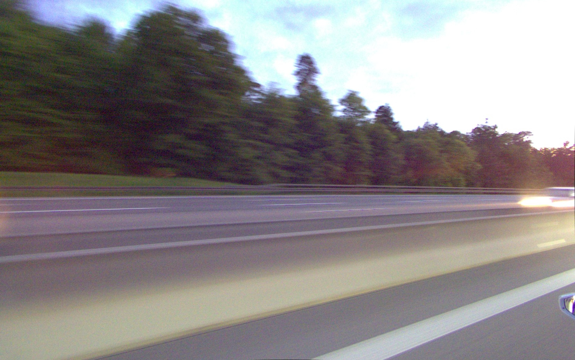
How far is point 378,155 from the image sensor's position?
5452 centimetres

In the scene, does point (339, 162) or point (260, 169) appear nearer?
point (260, 169)

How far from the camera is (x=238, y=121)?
35.9 metres

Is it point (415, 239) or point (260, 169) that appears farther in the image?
point (260, 169)

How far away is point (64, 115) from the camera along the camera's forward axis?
106ft

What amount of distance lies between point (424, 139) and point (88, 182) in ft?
214

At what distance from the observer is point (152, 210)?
13.5 m

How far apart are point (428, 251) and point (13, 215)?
542 inches

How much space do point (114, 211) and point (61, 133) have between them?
2763cm

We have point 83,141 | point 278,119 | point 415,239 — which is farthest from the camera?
point 278,119

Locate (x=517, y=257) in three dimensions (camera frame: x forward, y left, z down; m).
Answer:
(5.99, -4.62, 1.47)

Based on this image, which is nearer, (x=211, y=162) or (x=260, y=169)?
(x=211, y=162)

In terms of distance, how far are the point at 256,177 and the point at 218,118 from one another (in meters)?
8.11

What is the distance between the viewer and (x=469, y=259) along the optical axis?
529 centimetres

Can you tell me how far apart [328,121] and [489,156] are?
2287 inches

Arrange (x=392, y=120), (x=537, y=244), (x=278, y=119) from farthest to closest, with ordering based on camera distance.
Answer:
1. (x=392, y=120)
2. (x=278, y=119)
3. (x=537, y=244)

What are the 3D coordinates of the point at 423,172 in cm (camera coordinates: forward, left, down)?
(6092, -2754, -194)

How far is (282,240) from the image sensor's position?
352cm

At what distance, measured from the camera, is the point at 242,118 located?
116 ft

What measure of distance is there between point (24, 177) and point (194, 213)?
20.9m

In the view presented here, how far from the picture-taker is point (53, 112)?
26.0 meters

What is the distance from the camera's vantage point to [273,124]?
141ft

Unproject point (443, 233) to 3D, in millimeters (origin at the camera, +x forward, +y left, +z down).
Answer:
(5152, -2680, 860)
